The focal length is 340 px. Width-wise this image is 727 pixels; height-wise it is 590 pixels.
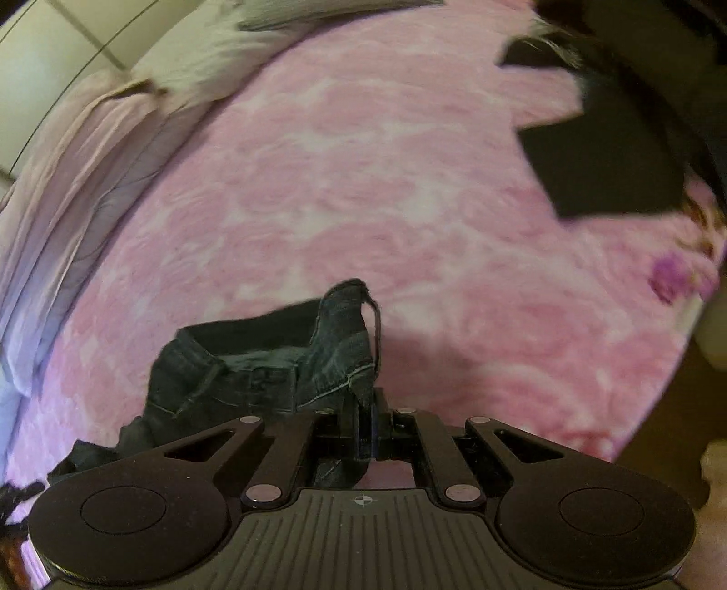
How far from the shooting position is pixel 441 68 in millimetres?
393

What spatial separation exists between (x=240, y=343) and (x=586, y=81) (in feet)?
1.775

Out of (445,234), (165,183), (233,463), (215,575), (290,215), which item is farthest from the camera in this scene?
(165,183)

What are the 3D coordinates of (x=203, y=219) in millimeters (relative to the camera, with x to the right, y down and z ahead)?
(-243, -144, 454)

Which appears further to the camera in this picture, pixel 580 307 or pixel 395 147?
pixel 395 147

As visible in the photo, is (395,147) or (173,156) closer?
(395,147)

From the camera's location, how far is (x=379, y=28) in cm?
47.2

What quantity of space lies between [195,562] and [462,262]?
0.993ft

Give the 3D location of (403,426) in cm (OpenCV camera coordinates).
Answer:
(1.1, 3.4, 10.0)

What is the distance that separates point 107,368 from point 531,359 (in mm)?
615

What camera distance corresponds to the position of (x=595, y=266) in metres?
0.252

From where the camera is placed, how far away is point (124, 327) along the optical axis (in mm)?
459

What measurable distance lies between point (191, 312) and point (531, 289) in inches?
15.75

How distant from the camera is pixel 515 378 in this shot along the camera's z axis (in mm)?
255

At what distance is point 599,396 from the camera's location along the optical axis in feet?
0.738

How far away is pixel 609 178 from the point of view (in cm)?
25.3

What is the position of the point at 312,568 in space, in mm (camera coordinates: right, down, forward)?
(-8, 38, 40)

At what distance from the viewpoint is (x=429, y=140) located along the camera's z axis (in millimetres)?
359

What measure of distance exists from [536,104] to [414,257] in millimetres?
267

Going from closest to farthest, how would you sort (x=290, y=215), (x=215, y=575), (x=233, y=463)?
(x=215, y=575) < (x=233, y=463) < (x=290, y=215)

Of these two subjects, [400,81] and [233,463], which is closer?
[233,463]

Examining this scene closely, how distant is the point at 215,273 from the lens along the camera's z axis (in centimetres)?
41.3

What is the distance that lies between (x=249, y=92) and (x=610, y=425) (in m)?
0.743
